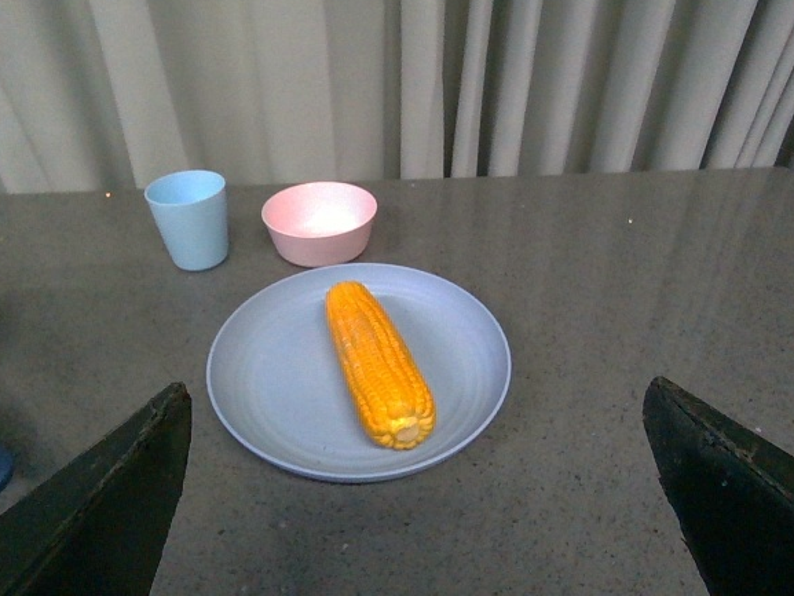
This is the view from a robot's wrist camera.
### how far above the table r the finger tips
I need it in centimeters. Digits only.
22.9

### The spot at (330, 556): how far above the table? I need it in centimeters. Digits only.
0.0

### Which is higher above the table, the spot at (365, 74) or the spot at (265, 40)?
spot at (265, 40)

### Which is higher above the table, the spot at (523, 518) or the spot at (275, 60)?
spot at (275, 60)

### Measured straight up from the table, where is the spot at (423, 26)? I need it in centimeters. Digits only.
19.3

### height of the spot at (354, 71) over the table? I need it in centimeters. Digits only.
14.2

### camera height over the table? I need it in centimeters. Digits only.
30.3

